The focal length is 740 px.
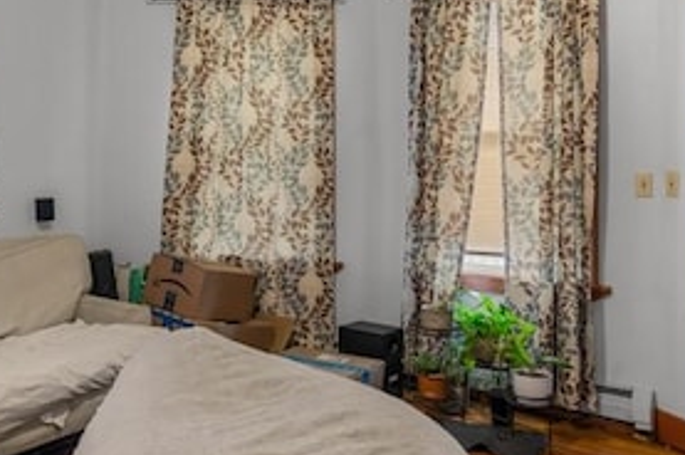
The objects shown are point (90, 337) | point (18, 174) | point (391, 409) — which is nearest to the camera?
point (391, 409)

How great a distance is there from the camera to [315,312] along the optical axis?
169 inches

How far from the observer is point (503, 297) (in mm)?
4143

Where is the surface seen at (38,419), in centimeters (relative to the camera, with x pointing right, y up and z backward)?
(-118, -74, -276)

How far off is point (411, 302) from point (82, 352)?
76.2 inches

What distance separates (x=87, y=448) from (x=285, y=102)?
94.8 inches

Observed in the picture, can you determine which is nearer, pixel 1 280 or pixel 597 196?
pixel 1 280

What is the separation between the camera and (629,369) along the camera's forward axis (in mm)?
3954

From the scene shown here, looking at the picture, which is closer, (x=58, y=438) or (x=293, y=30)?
(x=58, y=438)

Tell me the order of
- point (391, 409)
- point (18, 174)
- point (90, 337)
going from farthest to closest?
point (18, 174)
point (90, 337)
point (391, 409)

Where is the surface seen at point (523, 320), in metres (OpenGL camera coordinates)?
(0.87, -0.45, -4.03)

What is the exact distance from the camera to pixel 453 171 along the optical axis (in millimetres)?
4169

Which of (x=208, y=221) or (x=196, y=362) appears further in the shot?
(x=208, y=221)

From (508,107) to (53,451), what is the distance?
2788 mm

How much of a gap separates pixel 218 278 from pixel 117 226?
1.02 metres

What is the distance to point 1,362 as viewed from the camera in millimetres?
2851

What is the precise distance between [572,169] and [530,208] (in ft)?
0.97

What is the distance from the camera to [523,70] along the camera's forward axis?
4009 millimetres

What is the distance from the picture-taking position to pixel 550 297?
13.0 feet

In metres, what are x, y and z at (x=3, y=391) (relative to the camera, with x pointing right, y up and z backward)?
(-1.25, -0.61, -2.60)

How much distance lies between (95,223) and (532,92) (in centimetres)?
257

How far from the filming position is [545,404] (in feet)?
12.8

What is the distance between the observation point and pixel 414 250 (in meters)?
4.27
